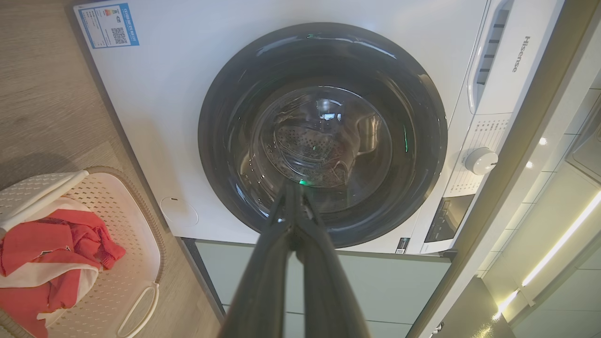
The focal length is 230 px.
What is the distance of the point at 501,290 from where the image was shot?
1194 millimetres

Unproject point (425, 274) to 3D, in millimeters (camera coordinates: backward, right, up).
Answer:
(-668, 372, -332)

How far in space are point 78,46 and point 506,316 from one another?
202.7 cm

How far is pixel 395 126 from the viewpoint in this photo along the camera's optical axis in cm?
42.1

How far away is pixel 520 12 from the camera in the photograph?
1.017 feet

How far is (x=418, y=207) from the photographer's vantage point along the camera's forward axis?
1.558 ft

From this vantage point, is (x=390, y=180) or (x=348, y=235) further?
(x=348, y=235)

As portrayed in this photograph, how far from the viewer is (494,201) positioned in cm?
48.4

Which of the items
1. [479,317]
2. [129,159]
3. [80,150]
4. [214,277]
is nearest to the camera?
[80,150]

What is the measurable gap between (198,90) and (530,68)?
57.3 centimetres

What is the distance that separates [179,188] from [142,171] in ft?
0.357

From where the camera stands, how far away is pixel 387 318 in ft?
2.750

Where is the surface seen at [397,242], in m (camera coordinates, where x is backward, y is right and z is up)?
(-0.590, 0.254, -0.206)

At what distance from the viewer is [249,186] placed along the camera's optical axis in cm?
52.4

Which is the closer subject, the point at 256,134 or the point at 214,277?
the point at 256,134

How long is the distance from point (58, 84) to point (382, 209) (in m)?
0.688

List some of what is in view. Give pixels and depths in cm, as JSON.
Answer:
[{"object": "basket", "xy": [127, 243], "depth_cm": 47.7}]

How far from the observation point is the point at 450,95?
1.256ft
